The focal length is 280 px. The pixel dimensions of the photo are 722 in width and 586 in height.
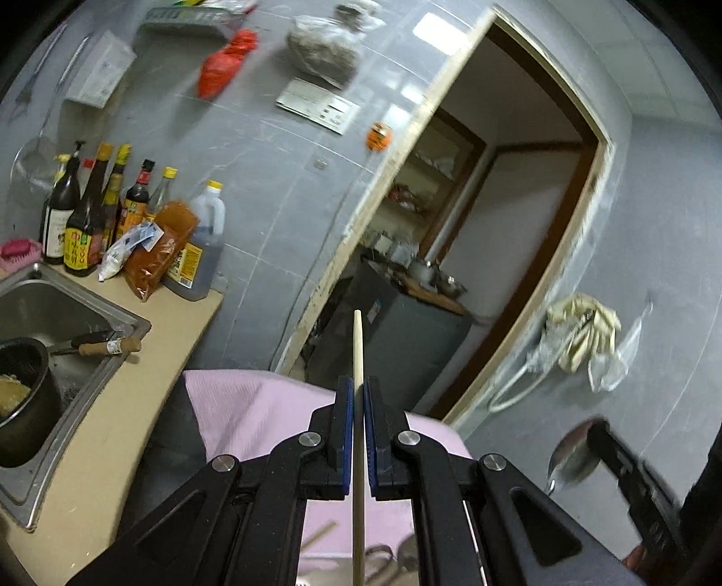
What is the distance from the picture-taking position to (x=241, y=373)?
41.1 cm

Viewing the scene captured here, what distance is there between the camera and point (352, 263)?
1.989 m

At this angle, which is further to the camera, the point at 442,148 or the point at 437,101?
the point at 442,148

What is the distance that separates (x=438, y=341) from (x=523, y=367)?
0.537m

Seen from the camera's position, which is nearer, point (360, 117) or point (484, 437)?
point (360, 117)

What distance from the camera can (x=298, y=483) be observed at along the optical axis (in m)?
0.063

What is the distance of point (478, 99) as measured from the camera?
1.491 m

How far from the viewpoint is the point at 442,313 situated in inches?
48.64

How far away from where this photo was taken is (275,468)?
0.066 meters

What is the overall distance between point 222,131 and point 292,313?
0.487 metres

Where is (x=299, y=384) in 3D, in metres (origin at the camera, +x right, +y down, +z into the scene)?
(-0.093, 0.116, 0.441)

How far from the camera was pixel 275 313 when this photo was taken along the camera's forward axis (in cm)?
68.6

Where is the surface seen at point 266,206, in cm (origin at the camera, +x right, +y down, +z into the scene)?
(-20.3, -24.3, 57.0)

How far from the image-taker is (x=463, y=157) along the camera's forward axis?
1.762 m

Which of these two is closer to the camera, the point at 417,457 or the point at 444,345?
the point at 417,457

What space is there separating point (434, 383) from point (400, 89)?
1342 millimetres

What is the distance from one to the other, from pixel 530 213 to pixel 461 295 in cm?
59.8
